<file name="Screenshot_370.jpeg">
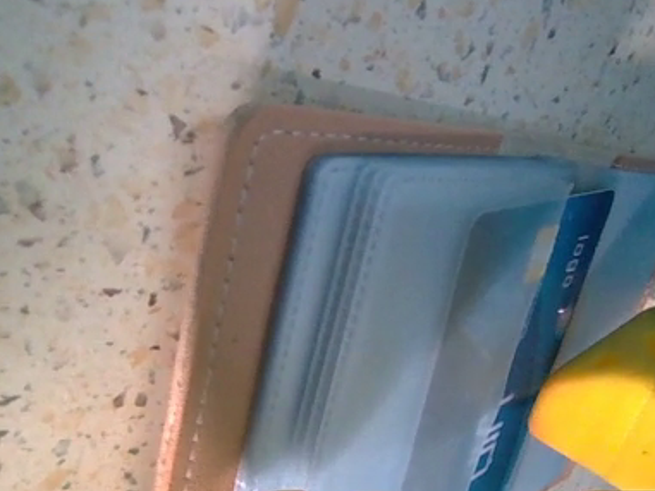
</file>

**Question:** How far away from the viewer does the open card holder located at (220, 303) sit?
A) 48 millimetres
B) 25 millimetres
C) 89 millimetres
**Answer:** C) 89 millimetres

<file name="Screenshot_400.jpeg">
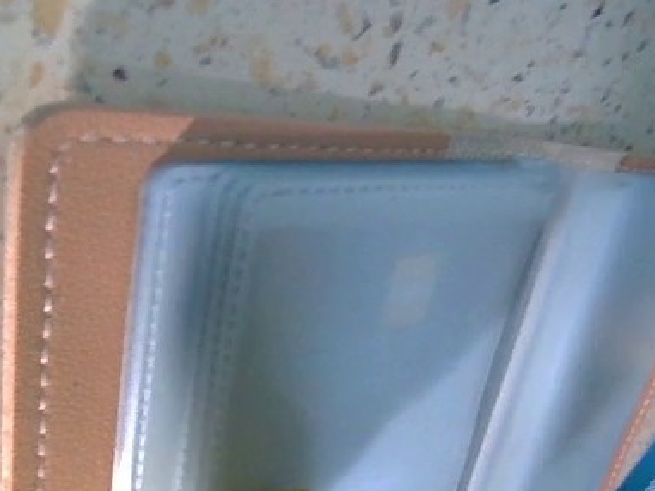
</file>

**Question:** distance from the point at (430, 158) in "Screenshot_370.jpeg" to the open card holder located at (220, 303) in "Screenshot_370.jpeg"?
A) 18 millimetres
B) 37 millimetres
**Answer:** B) 37 millimetres

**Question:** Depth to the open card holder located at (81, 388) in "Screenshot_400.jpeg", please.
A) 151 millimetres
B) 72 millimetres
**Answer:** B) 72 millimetres

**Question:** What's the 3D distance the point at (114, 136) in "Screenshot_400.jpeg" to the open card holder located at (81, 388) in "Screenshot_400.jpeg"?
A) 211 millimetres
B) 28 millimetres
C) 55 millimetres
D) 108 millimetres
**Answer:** B) 28 millimetres

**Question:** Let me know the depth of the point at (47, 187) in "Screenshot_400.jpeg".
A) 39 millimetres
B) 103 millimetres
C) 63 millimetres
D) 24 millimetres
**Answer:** C) 63 millimetres

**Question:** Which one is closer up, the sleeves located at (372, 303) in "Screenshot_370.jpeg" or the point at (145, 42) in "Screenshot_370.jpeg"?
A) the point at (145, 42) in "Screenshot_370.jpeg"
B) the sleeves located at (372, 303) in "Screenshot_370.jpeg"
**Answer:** A) the point at (145, 42) in "Screenshot_370.jpeg"

